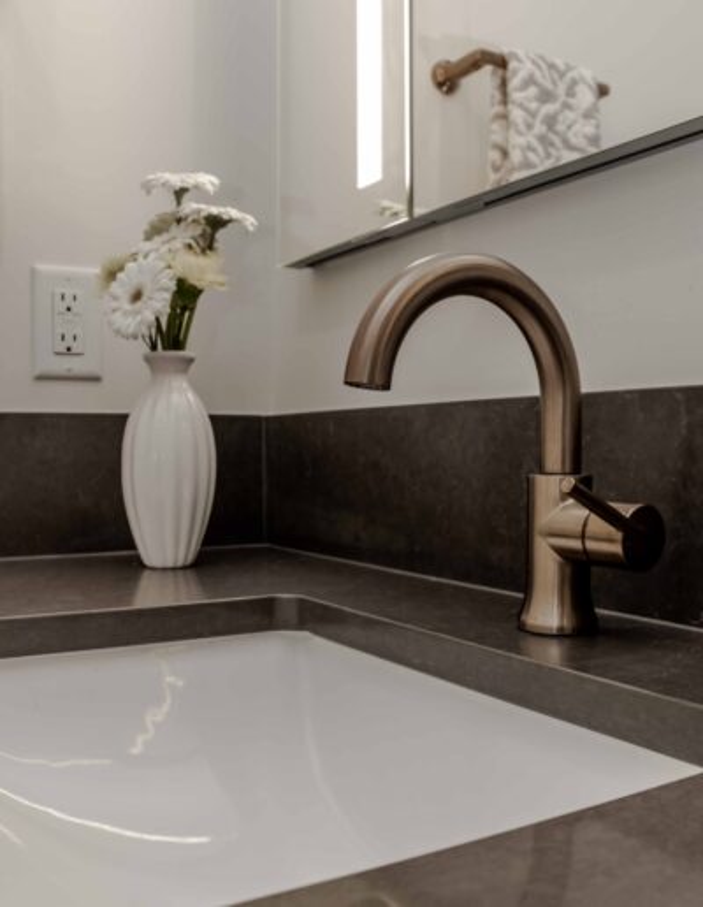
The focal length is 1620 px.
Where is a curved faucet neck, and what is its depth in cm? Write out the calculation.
Position in the image: (507, 299)
Opposite edges: (384, 289), (580, 392)
Size in pixels = √((580 - 384)² + (392 - 289)²) = 221 px
True size ≈ 14.1 cm
Distance = focal length × true size / size in pixels = 1620 × 14.1 / 221 = 103.4 cm
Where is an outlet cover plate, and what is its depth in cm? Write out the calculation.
Position in the image: (46, 322)
Opposite edges: (62, 266), (71, 378)
Size in pixels = √((71 - 62)² + (378 - 266)²) = 112 px
True size ≈ 10.4 cm
Distance = focal length × true size / size in pixels = 1620 × 10.4 / 112 = 150.4 cm
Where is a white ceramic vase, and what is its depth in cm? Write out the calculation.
Position in the image: (169, 464)
Opposite edges: (167, 566), (169, 352)
Size in pixels = √((169 - 167)² + (566 - 352)²) = 214 px
True size ≈ 18.2 cm
Distance = focal length × true size / size in pixels = 1620 × 18.2 / 214 = 137.8 cm
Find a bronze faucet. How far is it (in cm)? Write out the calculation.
Position in the image: (559, 477)
Opposite edges: (426, 259), (594, 628)
Size in pixels = √((594 - 426)² + (628 - 259)²) = 405 px
True size ≈ 25.8 cm
Distance = focal length × true size / size in pixels = 1620 × 25.8 / 405 = 103.2 cm
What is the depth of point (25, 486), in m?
1.471
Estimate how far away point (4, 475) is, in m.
1.462
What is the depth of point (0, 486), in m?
1.461
